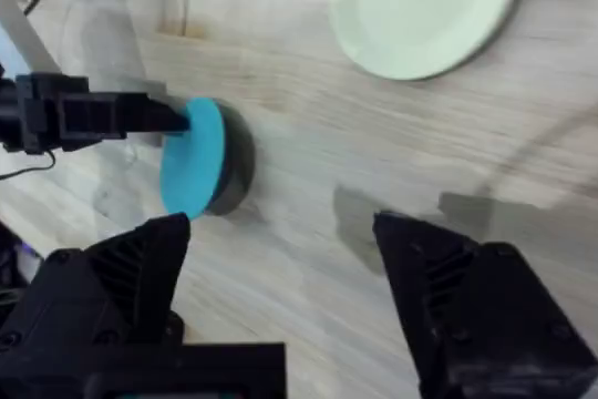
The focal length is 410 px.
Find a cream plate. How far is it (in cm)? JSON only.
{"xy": [419, 34], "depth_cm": 25.3}
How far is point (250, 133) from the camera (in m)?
0.350
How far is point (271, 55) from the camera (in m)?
0.328
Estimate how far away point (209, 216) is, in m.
0.394
